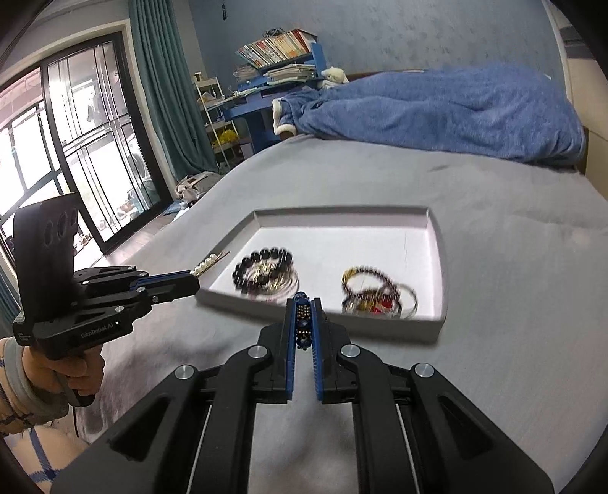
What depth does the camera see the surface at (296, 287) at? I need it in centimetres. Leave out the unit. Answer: 27.7
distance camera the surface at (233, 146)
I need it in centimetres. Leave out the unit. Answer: 208.5
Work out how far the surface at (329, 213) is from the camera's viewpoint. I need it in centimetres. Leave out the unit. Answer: 35.5
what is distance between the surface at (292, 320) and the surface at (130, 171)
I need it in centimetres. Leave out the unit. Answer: 230.3
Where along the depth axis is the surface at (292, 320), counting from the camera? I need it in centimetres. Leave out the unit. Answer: 10.0
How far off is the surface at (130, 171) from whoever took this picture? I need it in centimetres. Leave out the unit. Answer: 162.5
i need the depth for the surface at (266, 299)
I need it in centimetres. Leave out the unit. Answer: 26.8
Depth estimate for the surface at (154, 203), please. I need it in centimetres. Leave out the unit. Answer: 190.1
